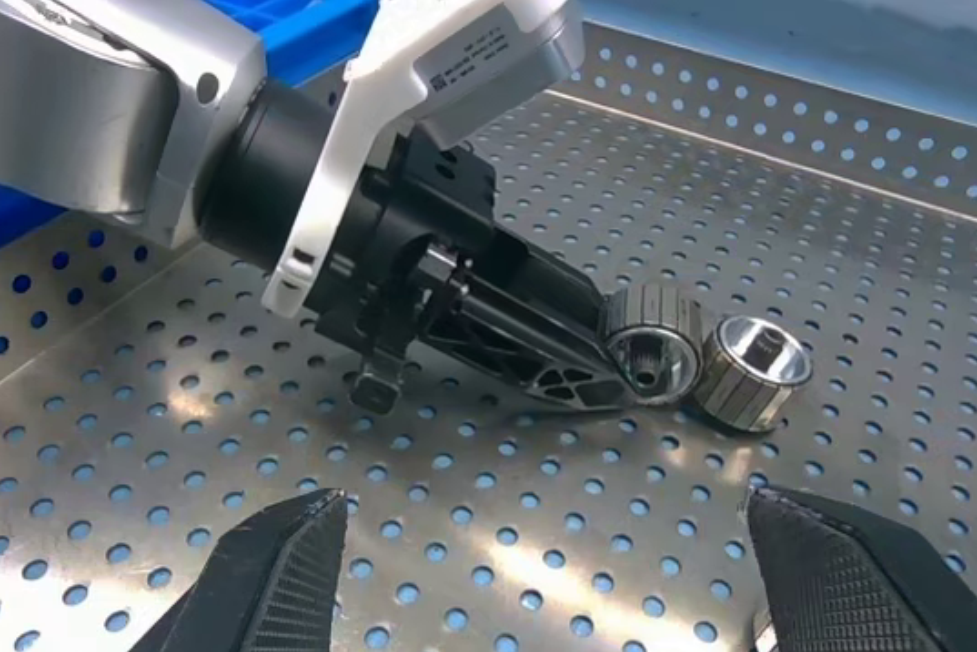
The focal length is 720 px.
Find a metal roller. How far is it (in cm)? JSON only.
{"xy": [755, 365], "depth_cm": 24.2}
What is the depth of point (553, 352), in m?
0.226
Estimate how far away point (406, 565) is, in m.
0.209
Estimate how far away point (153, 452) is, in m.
0.229
